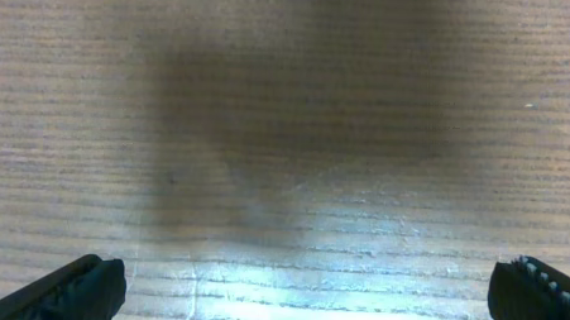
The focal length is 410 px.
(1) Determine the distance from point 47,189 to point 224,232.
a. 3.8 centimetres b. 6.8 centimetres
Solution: b
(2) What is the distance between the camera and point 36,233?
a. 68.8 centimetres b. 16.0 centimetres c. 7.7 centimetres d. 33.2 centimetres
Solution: b
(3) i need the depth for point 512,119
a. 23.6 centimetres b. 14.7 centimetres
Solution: b
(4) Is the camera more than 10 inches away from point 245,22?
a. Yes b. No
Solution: b
